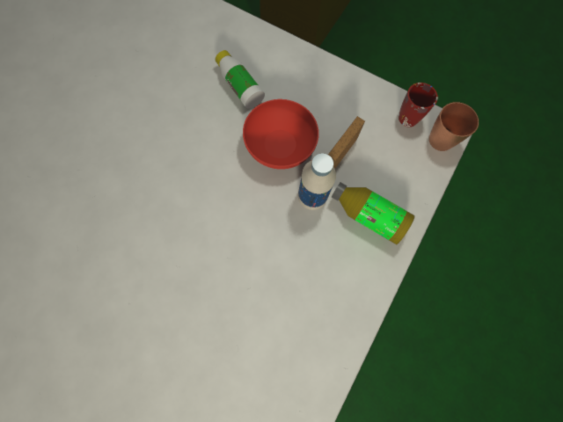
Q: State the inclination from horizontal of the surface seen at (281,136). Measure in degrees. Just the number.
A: 0
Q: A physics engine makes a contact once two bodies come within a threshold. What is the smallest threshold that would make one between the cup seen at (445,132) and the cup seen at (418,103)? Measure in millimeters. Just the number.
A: 14
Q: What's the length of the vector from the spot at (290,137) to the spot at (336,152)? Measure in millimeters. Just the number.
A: 111
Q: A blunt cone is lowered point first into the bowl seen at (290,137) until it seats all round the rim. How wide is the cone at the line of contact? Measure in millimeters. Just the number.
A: 125
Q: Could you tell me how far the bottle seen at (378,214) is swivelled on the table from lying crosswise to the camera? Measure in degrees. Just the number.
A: 32
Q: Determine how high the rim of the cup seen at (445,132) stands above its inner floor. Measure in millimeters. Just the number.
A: 65
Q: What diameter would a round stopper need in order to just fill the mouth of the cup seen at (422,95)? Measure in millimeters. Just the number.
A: 47
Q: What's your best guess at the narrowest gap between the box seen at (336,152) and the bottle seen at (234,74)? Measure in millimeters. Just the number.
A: 167
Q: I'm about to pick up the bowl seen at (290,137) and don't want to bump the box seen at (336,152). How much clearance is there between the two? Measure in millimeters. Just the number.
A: 26
